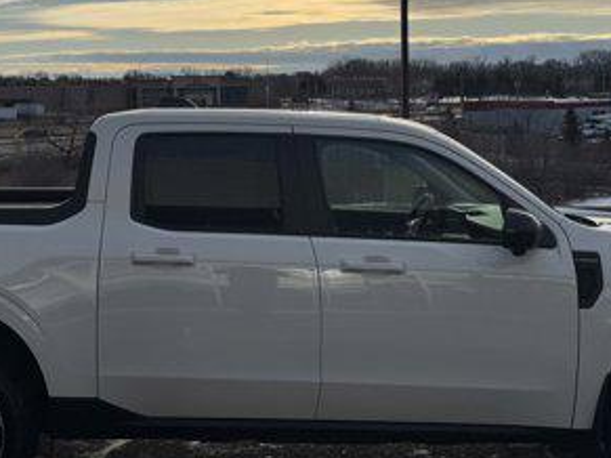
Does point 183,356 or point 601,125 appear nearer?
point 183,356

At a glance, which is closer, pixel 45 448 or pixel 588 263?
pixel 588 263

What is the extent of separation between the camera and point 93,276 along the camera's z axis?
4.19 m

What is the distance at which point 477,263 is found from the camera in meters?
4.28

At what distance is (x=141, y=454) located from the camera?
5.15m

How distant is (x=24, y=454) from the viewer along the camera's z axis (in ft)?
13.8

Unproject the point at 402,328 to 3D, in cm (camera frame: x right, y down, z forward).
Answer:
(43, 44, 428)

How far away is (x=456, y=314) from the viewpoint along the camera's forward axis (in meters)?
4.28

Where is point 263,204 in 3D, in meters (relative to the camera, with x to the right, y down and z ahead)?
(-0.20, -0.11, 4.33)

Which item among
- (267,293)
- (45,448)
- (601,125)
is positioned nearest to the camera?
(267,293)

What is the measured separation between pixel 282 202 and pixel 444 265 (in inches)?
30.7

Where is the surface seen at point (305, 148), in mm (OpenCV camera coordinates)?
(-1, -383, 4400)

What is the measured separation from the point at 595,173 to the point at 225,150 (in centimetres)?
1920

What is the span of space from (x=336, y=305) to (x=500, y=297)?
2.40 feet

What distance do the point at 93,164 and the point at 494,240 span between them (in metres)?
1.87

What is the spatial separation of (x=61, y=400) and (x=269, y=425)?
37.1 inches

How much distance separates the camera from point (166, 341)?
4239 millimetres

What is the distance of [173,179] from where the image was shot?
4.33 m

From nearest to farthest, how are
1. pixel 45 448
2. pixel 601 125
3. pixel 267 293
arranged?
1. pixel 267 293
2. pixel 45 448
3. pixel 601 125

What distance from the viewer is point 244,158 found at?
14.4 feet

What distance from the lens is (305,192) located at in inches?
171

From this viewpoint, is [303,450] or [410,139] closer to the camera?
[410,139]

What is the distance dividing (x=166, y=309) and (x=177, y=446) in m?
1.37
